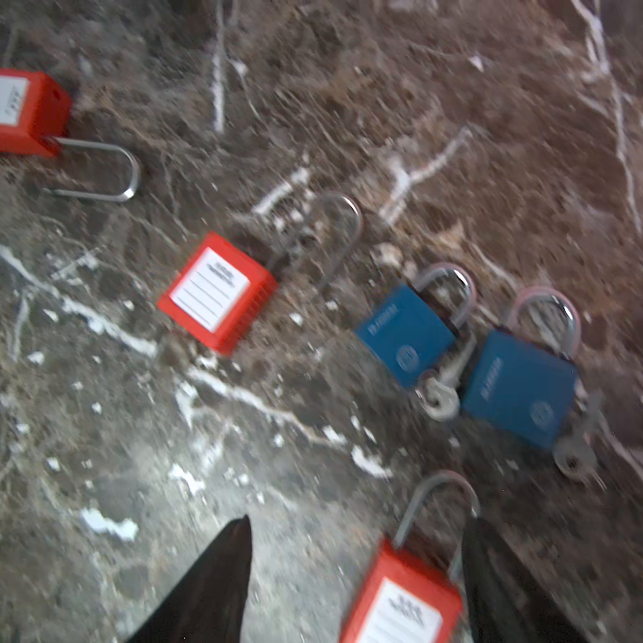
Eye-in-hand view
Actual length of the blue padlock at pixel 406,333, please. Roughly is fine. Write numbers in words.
Six centimetres.
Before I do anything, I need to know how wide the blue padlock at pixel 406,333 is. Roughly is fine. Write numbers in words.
Four centimetres.
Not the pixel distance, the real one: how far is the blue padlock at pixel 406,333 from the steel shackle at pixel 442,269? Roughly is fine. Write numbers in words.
Four centimetres.
